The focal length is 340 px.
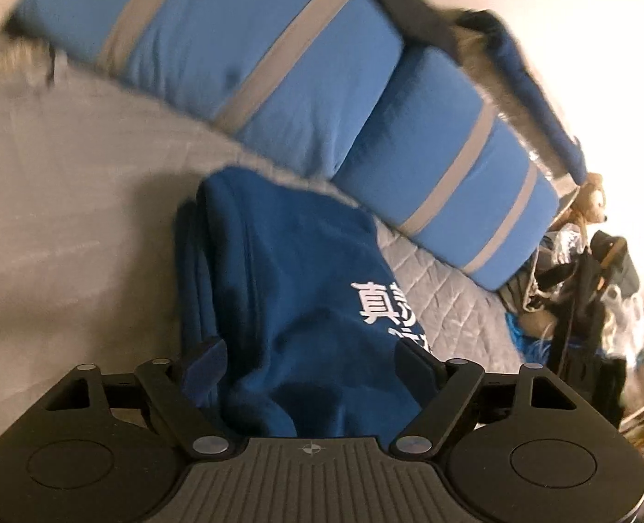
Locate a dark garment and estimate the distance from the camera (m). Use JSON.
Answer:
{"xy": [412, 17], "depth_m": 0.465}

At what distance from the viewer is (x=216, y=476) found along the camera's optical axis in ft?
0.165

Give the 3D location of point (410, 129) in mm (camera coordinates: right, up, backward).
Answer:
(146, 217, -526)

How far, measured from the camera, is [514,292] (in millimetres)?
811

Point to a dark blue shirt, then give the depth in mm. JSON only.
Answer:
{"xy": [296, 280], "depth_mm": 292}

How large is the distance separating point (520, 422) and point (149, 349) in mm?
222

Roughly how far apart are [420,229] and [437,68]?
304 millimetres

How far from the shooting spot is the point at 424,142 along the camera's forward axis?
54.1 centimetres

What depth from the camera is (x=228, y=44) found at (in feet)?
1.184

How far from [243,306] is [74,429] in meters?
0.183

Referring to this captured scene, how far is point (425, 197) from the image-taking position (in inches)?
23.57

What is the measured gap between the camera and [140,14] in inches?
11.40

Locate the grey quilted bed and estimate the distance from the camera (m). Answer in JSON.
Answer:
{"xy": [38, 234], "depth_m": 0.192}

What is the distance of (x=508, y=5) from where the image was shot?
610 millimetres

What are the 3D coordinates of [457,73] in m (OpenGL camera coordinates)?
(0.244, 0.336, -0.513)

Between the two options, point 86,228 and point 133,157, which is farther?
point 133,157

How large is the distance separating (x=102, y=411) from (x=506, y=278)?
90.9 cm

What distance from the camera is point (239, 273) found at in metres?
0.250

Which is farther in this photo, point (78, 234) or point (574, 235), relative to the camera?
point (574, 235)

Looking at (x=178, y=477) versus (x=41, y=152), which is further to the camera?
(x=41, y=152)
